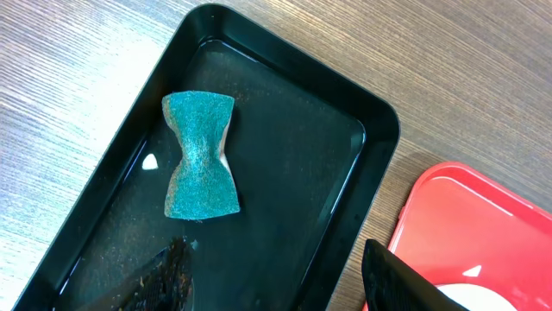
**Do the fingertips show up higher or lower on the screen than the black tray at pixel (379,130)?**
Lower.

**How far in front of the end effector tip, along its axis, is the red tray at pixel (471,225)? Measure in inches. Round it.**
6 inches.

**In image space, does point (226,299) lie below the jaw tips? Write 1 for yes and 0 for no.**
1.

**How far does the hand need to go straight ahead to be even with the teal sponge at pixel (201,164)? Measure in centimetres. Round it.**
10 centimetres.

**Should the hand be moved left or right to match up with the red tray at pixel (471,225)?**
Right.

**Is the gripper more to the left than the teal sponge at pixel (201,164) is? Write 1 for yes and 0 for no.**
0

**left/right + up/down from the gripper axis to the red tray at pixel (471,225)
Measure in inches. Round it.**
8 inches to the right and 5 inches down.

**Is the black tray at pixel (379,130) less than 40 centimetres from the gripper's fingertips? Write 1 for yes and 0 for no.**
1

